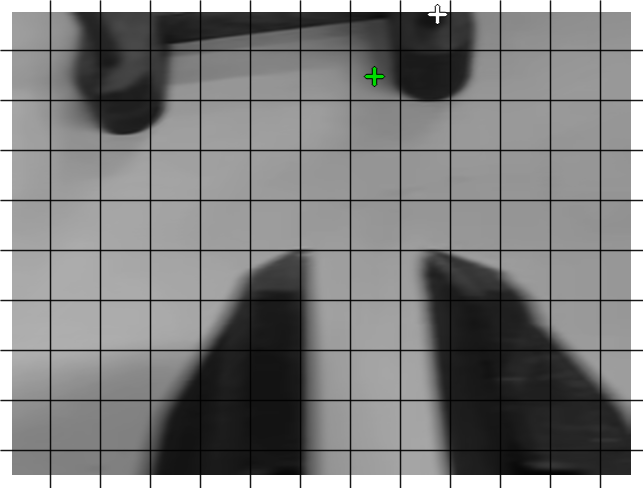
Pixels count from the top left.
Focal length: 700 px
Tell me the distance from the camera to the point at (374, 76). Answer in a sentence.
From the viewpoint of this photo, the point at (374, 76) is 23 cm away.
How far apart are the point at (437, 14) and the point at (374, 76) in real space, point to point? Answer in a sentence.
The vector from the point at (437, 14) to the point at (374, 76) has a length of 3 cm.
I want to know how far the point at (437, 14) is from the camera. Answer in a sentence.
The point at (437, 14) appears at a camera distance of 21 cm.
